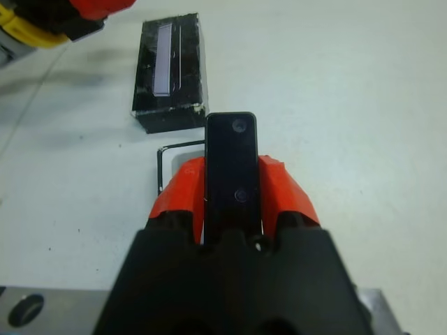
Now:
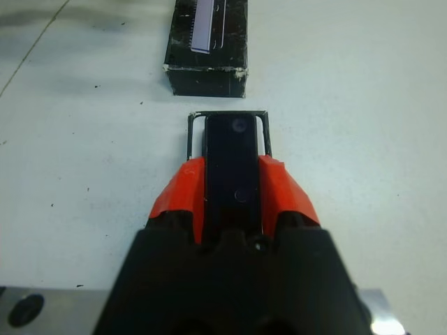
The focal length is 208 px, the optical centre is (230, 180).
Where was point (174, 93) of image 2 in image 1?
[147, 132]
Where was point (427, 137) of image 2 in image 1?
[387, 133]
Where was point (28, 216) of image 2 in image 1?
[31, 260]
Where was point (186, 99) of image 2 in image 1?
[159, 135]
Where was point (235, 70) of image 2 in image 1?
[192, 106]
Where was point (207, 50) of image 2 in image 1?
[168, 93]
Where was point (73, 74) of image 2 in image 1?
[61, 130]
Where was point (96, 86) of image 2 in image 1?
[80, 137]
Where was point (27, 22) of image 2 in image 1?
[18, 90]
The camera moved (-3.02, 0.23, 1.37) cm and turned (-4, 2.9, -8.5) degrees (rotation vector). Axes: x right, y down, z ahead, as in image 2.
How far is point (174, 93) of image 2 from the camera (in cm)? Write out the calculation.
Same point in image 1: (147, 132)
Lens distortion: small
With the camera's turn undone = (147, 132) rotated by (4, -2.9, 8.5) degrees = (142, 102)
Parallax in x = 142 - 174 = -32 px
Pixels from centre = 142 - 230 = -88 px
Depth = (focal length * move right - pixels from centre * move ahead) / parallax = (208 * (-3.02) - (-88) * 1.37) / (-32) = (-628.16 - (-120.56)) / (-32) = -507.6 / (-32) = 15.9 cm
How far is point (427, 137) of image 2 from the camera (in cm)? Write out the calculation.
Same point in image 1: (387, 133)
Lens distortion: small
With the camera's turn undone = (387, 133) rotated by (4, -2.9, 8.5) degrees = (379, 142)
Parallax in x = 379 - 427 = -48 px
Pixels from centre = 379 - 230 = 149 px
Depth = (focal length * move right - pixels from centre * move ahead) / parallax = (208 * (-3.02) - 149 * 1.37) / (-48) = (-628.16 - 204.13) / (-48) = -832.29 / (-48) = 17.3 cm
